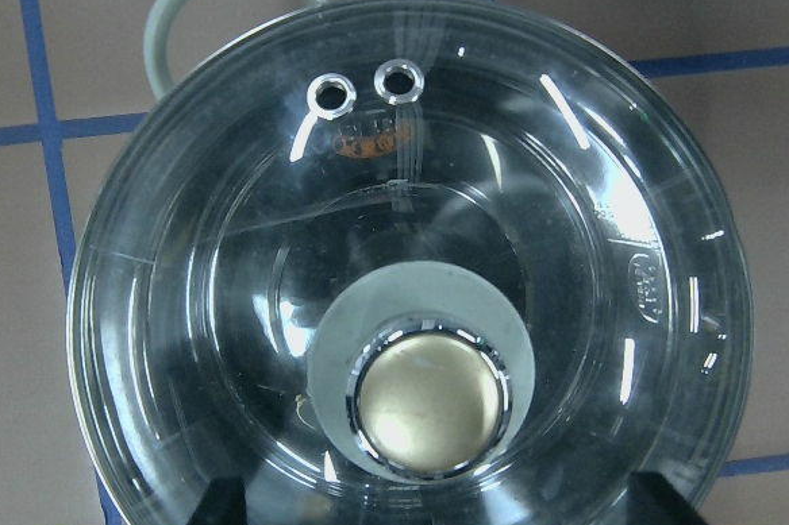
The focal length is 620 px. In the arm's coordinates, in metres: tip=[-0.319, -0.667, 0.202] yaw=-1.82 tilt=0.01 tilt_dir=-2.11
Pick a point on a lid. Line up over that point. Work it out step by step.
Lid: at (411, 271)
Where the gripper would land: (429, 479)
Offset right in the picture ≈ -0.003 m
Offset up in the picture ≈ 0.054 m
Picture right, in the arm's axes = (cos(yaw), sin(yaw)) = (cos(-1.82), sin(-1.82)) = (-0.247, -0.969)
Picture up, in the arm's axes = (-sin(yaw), cos(yaw)) = (0.969, -0.247)
Move = offset right · picture right + offset up · picture up = -0.003 · (-0.247, -0.969) + 0.054 · (0.969, -0.247) = (0.053, -0.010) m
New position = tip + move = (-0.319, -0.667) + (0.053, -0.010) = (-0.266, -0.677) m
Length of the move = √(0.053² + (-0.010)²) = 0.054 m
Already lined up (within 0.02 m)? 0.054 ≥ 0.02, so no
